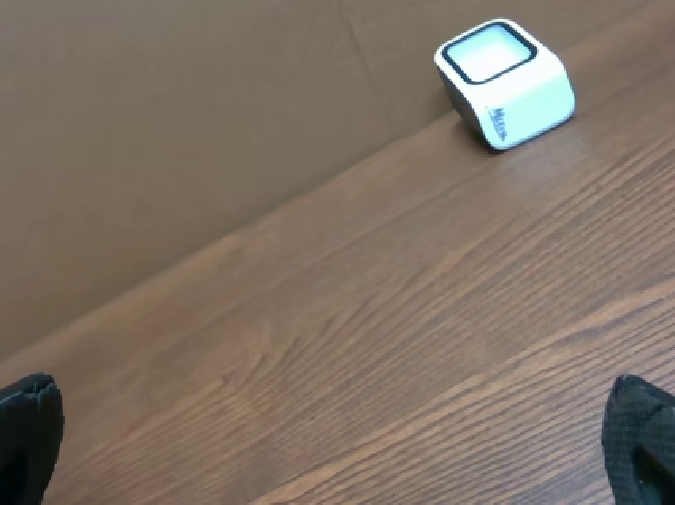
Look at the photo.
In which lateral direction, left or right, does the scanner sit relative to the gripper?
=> Right.
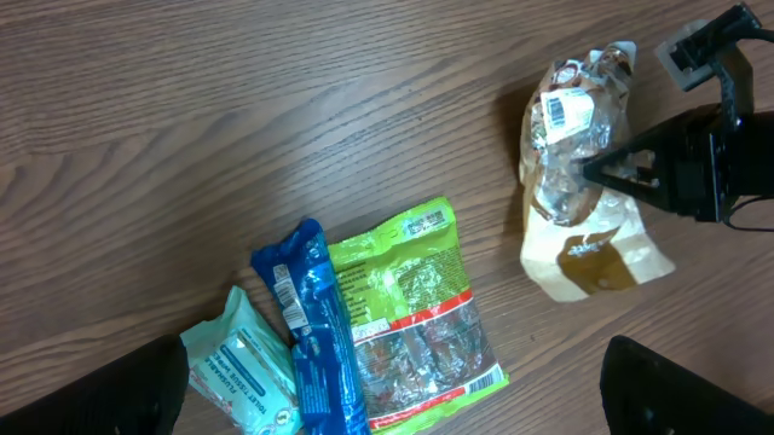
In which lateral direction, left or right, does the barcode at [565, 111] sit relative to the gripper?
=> Right.
